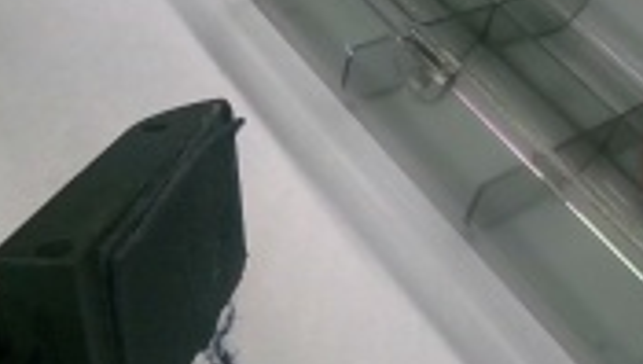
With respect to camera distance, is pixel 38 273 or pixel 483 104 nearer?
pixel 38 273

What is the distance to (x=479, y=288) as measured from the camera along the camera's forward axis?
0.711 ft

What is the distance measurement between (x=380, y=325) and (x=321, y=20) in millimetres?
95

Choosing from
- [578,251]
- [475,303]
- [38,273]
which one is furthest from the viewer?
[475,303]

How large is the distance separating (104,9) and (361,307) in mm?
131

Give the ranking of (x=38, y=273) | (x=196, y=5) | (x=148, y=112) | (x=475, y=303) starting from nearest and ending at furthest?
(x=38, y=273) → (x=475, y=303) → (x=148, y=112) → (x=196, y=5)

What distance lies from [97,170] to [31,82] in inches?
6.63

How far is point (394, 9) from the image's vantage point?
0.215 metres

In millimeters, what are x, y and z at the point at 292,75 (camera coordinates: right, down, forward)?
(-9, -34, 261)

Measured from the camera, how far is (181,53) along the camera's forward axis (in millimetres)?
259

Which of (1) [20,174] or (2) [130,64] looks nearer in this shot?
(1) [20,174]

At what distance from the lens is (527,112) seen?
0.262m

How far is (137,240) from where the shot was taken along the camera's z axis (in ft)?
0.247

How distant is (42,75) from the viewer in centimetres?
24.3

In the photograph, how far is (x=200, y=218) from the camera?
9.1cm

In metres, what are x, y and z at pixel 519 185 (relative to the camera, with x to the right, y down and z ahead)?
(0.049, 0.001, 0.192)

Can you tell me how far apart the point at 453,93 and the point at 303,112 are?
0.064 m

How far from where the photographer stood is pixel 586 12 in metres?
0.300

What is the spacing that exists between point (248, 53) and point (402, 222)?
0.079 metres

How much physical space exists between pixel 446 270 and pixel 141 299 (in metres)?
0.152

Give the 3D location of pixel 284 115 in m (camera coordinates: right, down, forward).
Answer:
(-0.010, -0.020, 0.249)

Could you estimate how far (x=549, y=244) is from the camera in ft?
0.628
